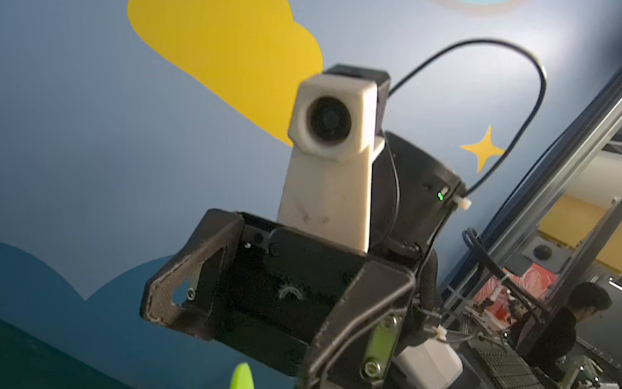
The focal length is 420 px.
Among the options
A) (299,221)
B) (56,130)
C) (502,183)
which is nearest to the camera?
(299,221)

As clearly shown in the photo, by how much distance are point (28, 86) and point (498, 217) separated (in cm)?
79.0

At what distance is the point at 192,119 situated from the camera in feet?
2.13

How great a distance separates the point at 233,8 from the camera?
626 mm

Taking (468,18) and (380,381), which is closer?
(380,381)

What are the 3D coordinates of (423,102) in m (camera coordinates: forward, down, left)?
(0.719, -0.129, -0.162)

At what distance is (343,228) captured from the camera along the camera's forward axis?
0.720 ft

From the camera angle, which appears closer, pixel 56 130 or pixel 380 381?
pixel 380 381

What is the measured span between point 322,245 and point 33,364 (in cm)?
63.2

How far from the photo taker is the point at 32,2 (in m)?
0.56

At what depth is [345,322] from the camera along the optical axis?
0.18 m

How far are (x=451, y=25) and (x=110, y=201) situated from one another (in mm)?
590

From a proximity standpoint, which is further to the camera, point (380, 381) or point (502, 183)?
point (502, 183)

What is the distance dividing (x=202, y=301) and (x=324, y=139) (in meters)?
0.10

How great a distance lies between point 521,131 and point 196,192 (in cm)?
51.5

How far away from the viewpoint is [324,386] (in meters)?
0.19

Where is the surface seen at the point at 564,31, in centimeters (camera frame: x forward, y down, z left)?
(73.6, -21.9, -35.4)

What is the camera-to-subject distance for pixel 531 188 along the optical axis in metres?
0.76

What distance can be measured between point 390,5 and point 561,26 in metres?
0.25

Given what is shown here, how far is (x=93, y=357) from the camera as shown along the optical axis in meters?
0.71

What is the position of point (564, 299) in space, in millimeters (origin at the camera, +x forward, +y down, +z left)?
(665, 139, -335)

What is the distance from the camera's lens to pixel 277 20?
2.111 ft

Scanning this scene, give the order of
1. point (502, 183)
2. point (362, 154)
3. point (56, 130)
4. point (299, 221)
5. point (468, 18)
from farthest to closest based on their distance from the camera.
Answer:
point (502, 183), point (468, 18), point (56, 130), point (299, 221), point (362, 154)
